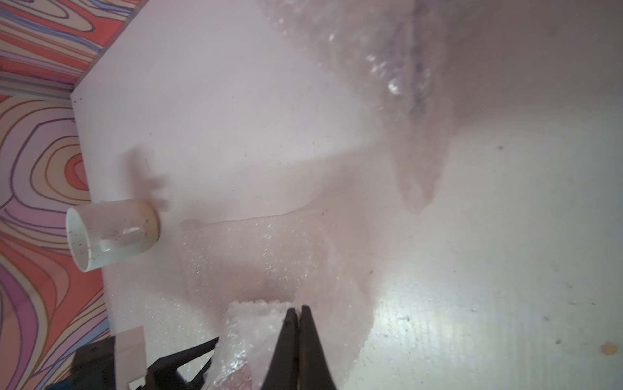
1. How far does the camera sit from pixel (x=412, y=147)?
roughly 163 millimetres
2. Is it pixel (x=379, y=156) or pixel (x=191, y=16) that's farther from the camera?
pixel (x=191, y=16)
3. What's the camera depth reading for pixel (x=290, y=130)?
roughly 216 millimetres
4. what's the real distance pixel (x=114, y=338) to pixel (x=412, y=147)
roughly 288 millimetres
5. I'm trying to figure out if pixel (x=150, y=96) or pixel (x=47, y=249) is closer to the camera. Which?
pixel (x=150, y=96)
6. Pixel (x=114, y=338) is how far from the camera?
roughly 188 millimetres
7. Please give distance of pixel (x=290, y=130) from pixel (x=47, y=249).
roughly 677 millimetres
